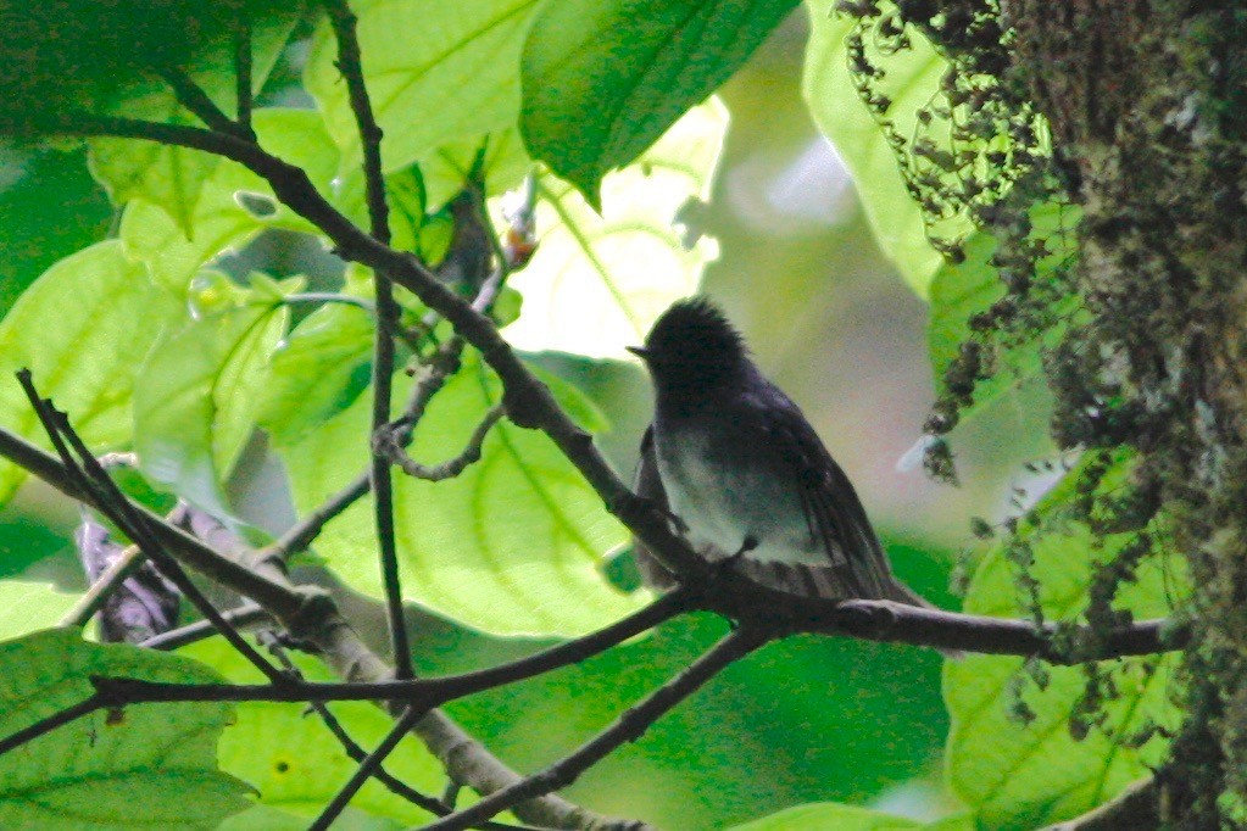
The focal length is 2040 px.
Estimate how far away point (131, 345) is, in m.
0.611
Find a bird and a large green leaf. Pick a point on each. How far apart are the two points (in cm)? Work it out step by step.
Bird: pixel (749, 472), depth: about 74.7 cm
Large green leaf: pixel (473, 518), depth: about 64.3 cm
Difference across the image: about 9.4 cm
Depth difference = 74.7 - 64.3 = 10.4 cm
Straight-line distance = sqrt(difference across the image^2 + depth difference^2) = sqrt(9.4^2 + 10.4^2) = 14.0 cm
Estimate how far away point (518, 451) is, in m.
0.645
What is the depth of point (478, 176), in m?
0.615
